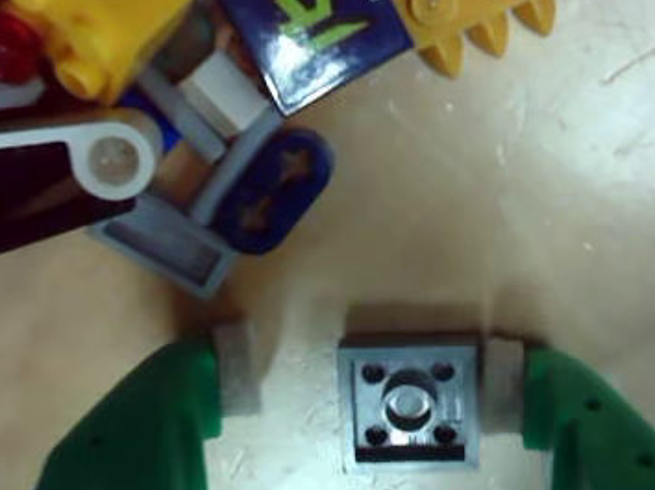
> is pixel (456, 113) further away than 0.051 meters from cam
yes
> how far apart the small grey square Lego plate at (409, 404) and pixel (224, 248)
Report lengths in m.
0.049 meters
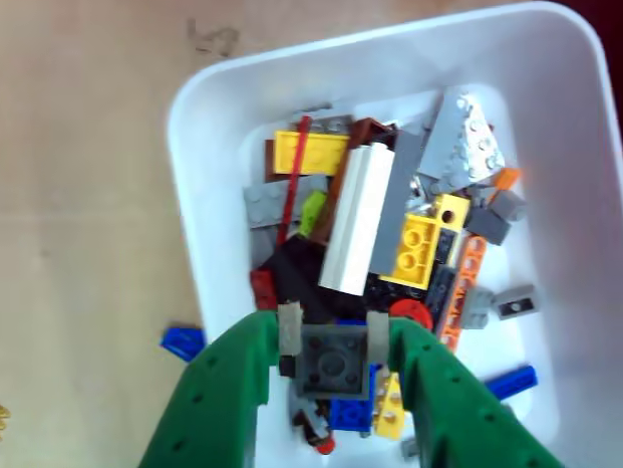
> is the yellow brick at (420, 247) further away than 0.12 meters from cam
yes
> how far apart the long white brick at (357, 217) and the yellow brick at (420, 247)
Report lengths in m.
0.049 meters
